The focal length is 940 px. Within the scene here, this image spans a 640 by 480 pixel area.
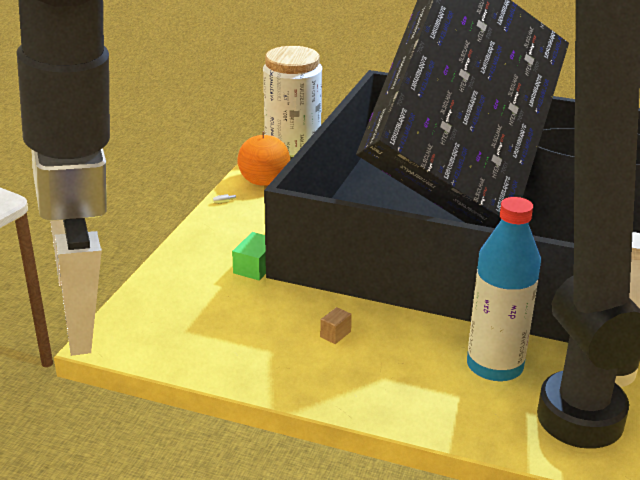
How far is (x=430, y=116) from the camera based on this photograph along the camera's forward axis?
3.409 ft

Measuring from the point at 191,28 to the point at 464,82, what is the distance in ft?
11.74

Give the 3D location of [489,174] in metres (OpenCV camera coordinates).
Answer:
(0.192, -0.074, 1.059)

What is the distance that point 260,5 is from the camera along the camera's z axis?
15.678ft

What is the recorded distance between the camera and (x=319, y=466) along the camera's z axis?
203.3cm

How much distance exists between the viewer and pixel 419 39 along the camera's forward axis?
3.468 ft

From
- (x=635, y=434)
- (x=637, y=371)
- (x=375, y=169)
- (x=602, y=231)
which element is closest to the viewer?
(x=602, y=231)

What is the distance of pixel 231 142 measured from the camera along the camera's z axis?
340.6 cm

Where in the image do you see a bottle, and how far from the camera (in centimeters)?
(504, 295), 91.4 centimeters

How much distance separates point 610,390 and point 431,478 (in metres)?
1.19

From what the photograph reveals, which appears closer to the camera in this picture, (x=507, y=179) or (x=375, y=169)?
(x=507, y=179)

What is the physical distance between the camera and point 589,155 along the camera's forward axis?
739mm

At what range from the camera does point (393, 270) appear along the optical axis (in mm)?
1059

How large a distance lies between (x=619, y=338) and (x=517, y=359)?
15.4 centimetres

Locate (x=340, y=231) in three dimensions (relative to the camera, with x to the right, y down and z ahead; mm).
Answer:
(23, -10, 1057)

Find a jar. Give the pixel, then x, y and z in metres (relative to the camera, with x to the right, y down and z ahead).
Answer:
(292, 95), at (-0.040, -0.208, 1.349)

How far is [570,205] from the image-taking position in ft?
3.54

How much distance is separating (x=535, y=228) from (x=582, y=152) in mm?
390

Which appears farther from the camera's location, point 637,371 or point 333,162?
point 333,162
